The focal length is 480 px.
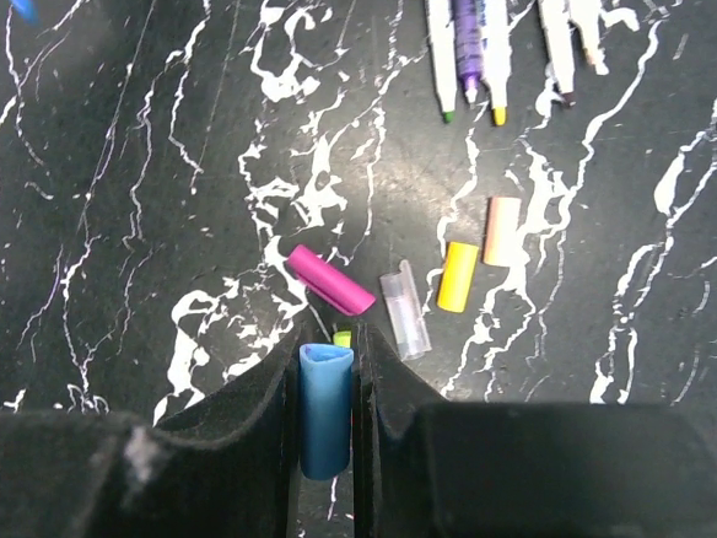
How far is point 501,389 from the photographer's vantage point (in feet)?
0.75

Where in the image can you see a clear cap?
(404, 308)

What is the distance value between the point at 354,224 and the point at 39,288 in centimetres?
14.8

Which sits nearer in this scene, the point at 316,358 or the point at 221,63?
the point at 316,358

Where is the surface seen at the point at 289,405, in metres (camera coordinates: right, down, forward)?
(-0.012, 0.024, 0.083)

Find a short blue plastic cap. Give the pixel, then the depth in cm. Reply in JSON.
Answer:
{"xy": [327, 409], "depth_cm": 11.1}

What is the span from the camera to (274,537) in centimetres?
7.1

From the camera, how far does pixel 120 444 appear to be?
32 millimetres

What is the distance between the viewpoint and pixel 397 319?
0.22 meters

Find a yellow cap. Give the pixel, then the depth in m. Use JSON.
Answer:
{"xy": [458, 276], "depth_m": 0.216}

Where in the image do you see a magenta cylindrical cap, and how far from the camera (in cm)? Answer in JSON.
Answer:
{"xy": [330, 280], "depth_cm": 21.2}

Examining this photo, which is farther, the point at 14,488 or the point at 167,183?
the point at 167,183

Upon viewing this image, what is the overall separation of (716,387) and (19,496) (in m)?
0.28

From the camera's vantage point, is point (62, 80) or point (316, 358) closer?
point (316, 358)

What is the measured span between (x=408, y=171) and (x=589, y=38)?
0.10 meters

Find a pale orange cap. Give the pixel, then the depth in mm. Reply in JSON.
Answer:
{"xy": [501, 231], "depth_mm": 215}

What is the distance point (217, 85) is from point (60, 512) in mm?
211

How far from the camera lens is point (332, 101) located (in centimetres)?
21.4

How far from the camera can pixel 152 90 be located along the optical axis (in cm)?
21.2

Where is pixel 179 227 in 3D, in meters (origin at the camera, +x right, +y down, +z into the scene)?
(-0.081, -0.019, 0.219)

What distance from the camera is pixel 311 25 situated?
21.1cm

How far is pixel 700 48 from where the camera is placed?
0.21 metres
